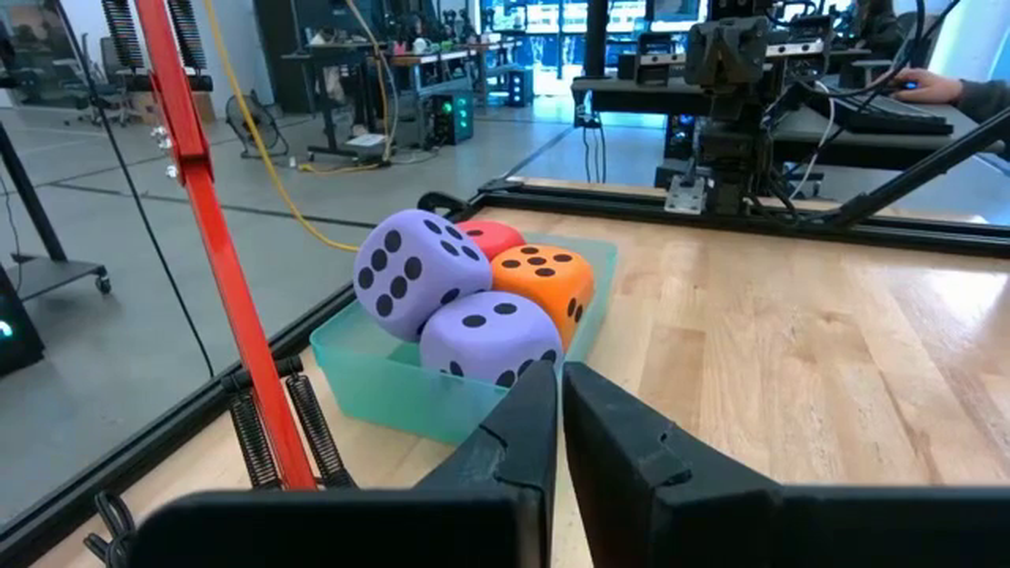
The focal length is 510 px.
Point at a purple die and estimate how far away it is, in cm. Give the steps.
Position in the image: (422, 267)
Edges: (363, 306), (464, 234)
Span in pixels = sqrt((464 - 363)^2 + (306 - 234)^2) = 124 px
Real span: about 9.7 cm
Depth = focal length * real span / span in pixels = 510 * 9.7 / 124 = 39.9 cm
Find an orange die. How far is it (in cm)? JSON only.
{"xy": [542, 270], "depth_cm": 43.5}
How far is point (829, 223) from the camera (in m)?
0.678
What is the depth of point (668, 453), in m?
0.066
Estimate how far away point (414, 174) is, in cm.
389.8
